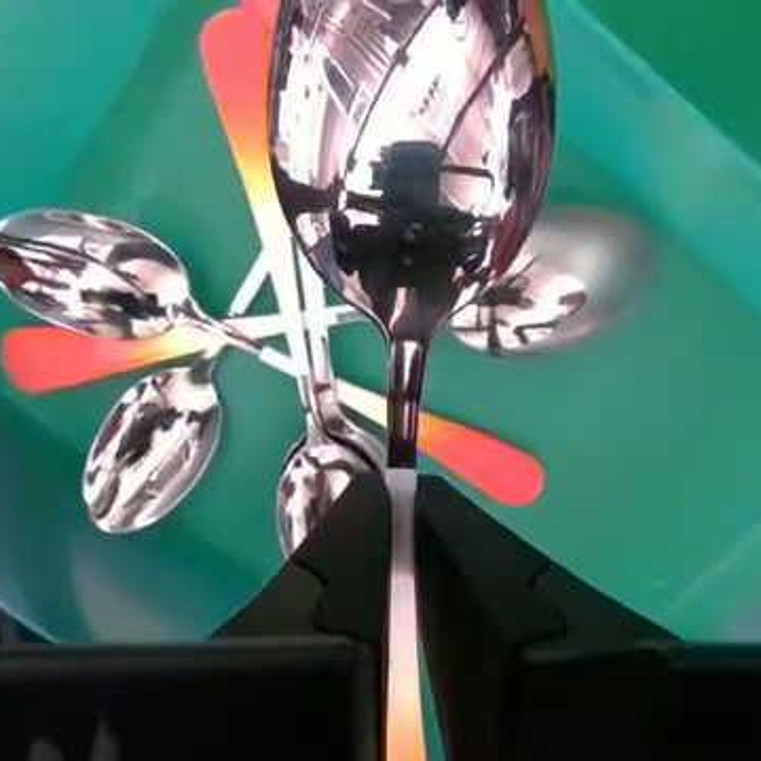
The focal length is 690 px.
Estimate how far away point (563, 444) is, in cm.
20.2
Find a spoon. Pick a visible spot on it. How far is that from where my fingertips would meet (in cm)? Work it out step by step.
Where the fingertips would meet: pixel (400, 506), depth ≈ 11.0 cm
Spoon: pixel (586, 261), depth ≈ 18.6 cm
Ahead = object depth − fingertip depth = 18.6 − 11.0 = 7.6 cm
Right of the fingertips ≈ 5.8 cm
Down from the fingertips ≈ -5.3 cm
Straight-line distance = √(ahead² + right² + down²) = √(7.6² + 5.8² + (-5.3)²) = 10.9 cm
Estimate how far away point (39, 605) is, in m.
0.178
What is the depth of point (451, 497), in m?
0.096
